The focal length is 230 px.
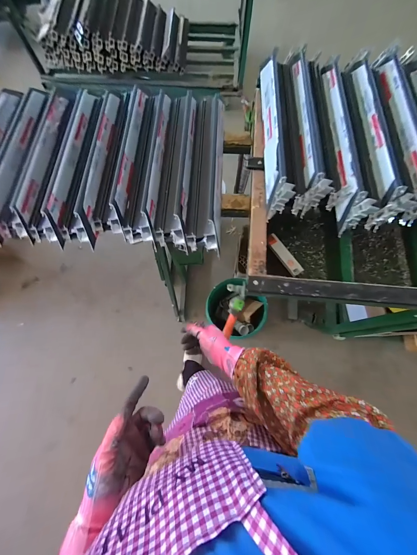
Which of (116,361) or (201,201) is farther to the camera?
(116,361)

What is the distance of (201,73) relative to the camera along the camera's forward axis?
166.6 cm

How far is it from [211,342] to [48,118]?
783mm

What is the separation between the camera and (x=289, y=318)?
1.282 m

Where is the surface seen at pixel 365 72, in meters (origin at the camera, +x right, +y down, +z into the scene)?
(0.415, -0.544, 0.615)

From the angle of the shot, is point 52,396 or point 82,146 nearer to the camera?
point 82,146

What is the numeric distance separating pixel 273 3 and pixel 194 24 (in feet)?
2.145

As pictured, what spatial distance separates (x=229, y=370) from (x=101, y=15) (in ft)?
7.138

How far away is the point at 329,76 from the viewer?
0.637 m

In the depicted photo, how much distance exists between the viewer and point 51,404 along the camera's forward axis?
50.89 inches

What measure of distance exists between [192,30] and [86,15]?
0.707 m

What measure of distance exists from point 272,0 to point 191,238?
7.811 ft

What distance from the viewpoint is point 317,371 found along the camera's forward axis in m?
1.252

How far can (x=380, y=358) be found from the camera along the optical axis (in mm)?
1332

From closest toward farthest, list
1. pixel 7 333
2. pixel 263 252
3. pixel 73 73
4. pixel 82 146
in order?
pixel 263 252 → pixel 82 146 → pixel 7 333 → pixel 73 73

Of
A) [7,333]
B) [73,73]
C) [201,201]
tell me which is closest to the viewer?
[201,201]

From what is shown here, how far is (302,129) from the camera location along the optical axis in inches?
23.27

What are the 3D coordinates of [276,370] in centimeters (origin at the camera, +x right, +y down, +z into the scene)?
(11.5, 15.8, 39.6)

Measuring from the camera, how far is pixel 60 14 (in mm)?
1427

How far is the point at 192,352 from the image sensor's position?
1.740ft

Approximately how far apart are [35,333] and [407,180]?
1.836m

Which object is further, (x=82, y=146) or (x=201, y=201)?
(x=82, y=146)

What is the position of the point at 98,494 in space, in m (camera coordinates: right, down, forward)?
(-0.132, 0.261, 0.279)
